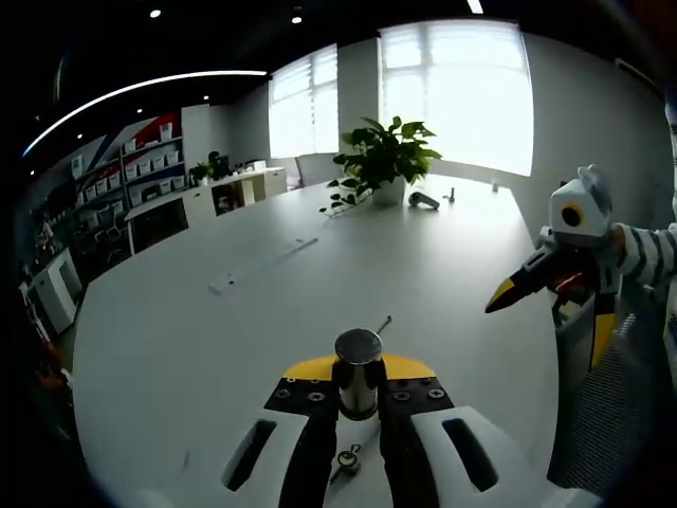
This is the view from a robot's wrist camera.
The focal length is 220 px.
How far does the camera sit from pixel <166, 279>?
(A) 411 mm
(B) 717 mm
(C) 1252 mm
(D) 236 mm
A
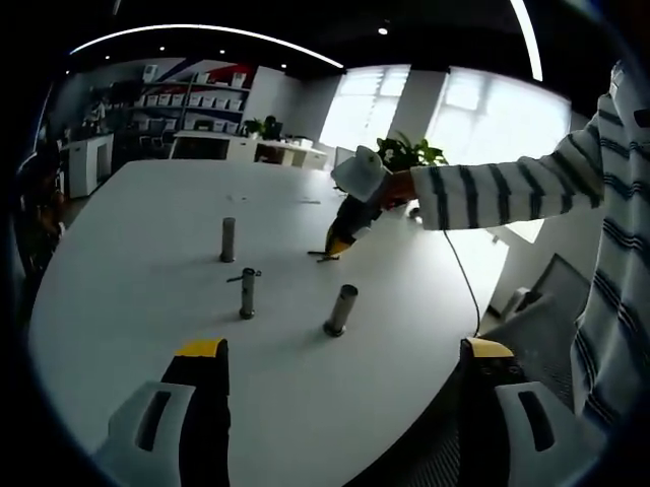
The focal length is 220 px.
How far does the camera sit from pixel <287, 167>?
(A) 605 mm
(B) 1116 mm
B
